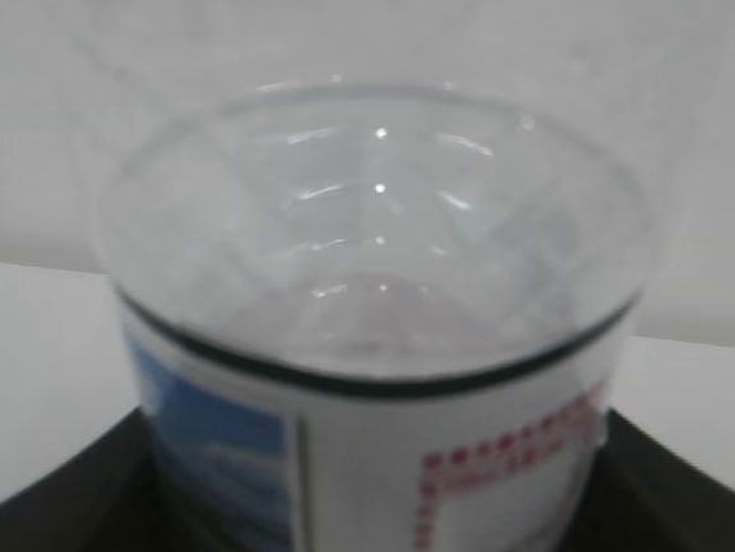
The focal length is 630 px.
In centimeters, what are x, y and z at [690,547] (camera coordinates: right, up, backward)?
(3.2, -2.7, -6.5)

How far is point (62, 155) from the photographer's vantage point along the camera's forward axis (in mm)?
274

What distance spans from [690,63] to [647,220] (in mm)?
63

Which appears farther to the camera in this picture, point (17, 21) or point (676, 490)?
point (17, 21)

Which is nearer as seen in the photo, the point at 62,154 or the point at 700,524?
the point at 700,524

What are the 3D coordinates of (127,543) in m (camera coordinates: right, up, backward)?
(-0.029, -0.032, -0.078)

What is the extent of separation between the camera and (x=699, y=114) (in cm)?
22.9

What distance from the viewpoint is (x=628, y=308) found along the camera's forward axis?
27.0 cm

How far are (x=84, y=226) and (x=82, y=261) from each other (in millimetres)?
19

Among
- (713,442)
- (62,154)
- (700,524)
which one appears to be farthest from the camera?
(62,154)

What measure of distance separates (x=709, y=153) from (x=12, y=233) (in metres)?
0.302

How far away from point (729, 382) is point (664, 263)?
0.172 feet

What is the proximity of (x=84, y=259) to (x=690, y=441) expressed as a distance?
0.265m

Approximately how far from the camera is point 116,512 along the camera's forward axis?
0.075 metres

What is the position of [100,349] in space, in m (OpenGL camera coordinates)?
(-0.102, -0.028, -0.245)

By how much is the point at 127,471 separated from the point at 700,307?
25.9 centimetres

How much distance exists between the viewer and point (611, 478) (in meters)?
0.080

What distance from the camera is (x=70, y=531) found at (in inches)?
2.70

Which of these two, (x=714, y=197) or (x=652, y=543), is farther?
(x=714, y=197)

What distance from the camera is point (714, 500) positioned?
0.072 metres

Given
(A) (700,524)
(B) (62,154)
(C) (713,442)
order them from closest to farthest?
(A) (700,524) < (C) (713,442) < (B) (62,154)

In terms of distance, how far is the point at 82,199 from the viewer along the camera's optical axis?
285 millimetres

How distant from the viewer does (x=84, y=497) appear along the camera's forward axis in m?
0.074
